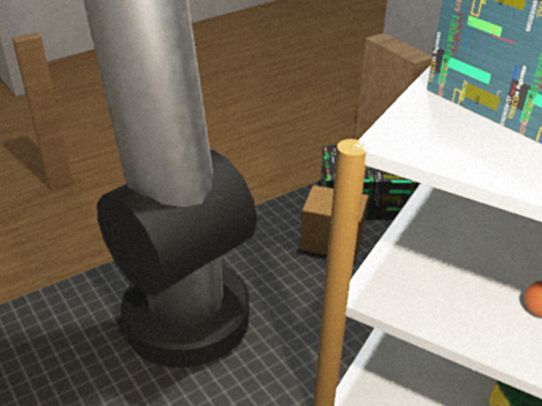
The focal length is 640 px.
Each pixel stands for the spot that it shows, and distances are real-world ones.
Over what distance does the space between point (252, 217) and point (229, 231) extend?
3.0 centimetres

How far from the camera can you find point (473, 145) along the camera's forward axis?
0.434 meters

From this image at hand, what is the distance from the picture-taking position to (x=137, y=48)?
497 millimetres

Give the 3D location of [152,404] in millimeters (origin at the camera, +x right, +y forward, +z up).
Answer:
(-116, 620, -198)

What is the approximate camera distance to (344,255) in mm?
474

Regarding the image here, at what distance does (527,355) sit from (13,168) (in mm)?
2172

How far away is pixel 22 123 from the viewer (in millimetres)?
2575

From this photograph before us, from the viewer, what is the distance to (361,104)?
2414 mm

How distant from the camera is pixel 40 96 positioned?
201.7cm

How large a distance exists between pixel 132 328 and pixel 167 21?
31.8 cm

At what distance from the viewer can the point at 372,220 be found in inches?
33.93

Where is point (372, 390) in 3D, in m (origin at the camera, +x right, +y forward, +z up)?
(0.101, 0.624, -0.186)

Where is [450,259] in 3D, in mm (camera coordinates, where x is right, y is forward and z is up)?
(160, 562, -50)

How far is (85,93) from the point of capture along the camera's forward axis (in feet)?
9.156

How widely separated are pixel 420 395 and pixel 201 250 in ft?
0.851

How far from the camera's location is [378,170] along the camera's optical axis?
0.849m
